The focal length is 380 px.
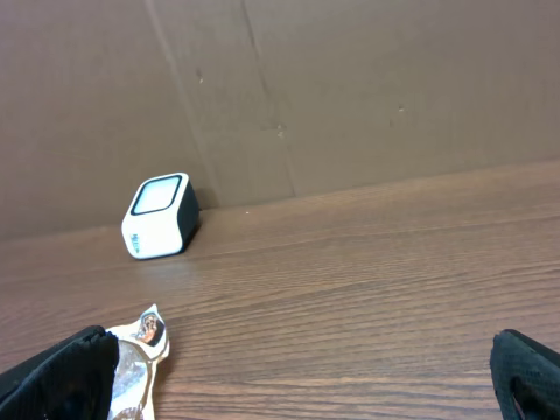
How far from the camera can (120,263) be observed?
0.607m

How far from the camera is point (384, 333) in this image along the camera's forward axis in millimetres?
328

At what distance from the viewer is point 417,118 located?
0.552 metres

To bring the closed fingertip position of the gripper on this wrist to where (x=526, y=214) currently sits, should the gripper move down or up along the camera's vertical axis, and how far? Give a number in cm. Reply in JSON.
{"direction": "up", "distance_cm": 3.0}

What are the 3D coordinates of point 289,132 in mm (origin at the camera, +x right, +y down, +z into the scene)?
(18, -125, 610)

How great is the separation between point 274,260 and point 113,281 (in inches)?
9.53

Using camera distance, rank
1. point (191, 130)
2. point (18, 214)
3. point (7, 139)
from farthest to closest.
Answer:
1. point (18, 214)
2. point (7, 139)
3. point (191, 130)

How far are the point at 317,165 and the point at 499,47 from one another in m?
0.309

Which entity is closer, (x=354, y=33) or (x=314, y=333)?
(x=314, y=333)

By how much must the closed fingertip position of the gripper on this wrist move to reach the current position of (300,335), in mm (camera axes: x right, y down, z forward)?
(12, 84, 262)

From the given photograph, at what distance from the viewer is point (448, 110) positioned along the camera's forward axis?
0.536m

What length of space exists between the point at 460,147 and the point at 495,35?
0.158 metres

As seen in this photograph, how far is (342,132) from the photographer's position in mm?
589

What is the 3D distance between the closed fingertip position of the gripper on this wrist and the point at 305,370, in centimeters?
24.4

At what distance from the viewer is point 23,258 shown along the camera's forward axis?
739 mm

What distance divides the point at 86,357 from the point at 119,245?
0.634 m

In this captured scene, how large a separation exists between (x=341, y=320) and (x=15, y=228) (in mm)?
814

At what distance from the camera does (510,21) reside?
46.8 centimetres

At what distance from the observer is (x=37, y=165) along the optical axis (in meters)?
0.773

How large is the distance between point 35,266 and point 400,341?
2.109 ft

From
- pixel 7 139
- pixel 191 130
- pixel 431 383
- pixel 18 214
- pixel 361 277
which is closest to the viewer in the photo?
pixel 431 383

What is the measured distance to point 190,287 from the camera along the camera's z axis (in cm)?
48.6

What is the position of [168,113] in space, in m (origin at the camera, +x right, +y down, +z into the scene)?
(-0.184, -0.161, 0.649)

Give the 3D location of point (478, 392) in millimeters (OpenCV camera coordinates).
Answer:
(140, 129, 254)

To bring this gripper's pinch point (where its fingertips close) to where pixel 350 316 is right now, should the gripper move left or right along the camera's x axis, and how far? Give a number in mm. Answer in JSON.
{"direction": "right", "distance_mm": 60}

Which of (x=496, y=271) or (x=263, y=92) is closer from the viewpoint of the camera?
(x=496, y=271)
